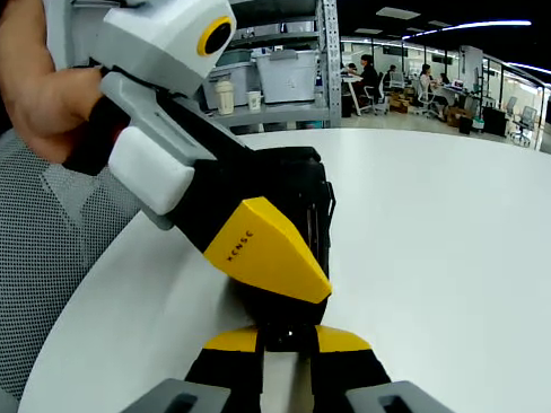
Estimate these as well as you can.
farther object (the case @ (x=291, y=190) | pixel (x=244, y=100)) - pixel (x=244, y=100)
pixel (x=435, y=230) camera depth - 17.9cm
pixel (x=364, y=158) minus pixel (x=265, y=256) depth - 25.1cm
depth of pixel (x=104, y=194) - 24.4cm
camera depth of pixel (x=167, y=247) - 20.5cm
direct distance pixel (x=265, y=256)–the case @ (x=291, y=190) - 3.7cm
